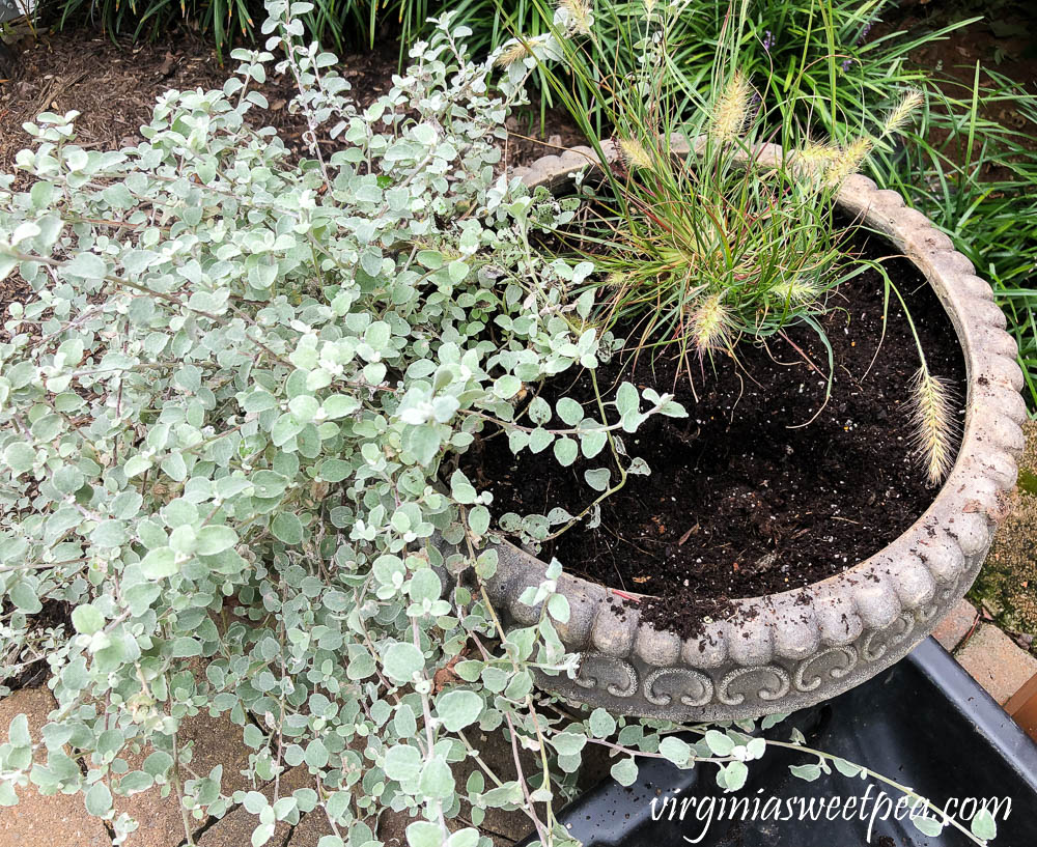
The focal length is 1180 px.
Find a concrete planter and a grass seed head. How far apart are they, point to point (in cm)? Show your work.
Concrete planter: pixel (840, 603), depth ≈ 85.8 cm
Grass seed head: pixel (932, 424), depth ≈ 93.4 cm
Gap in the image plane ≈ 16.0 cm
Depth gap = 93.4 - 85.8 = 7.6 cm
Distance = √(gap in the image plane² + depth gap²) = √(16.0² + 7.6²) = 17.7 cm
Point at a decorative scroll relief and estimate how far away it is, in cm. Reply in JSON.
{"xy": [677, 686], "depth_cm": 87.7}
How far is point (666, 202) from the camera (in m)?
1.01
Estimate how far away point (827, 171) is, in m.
1.00
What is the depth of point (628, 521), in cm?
99.3
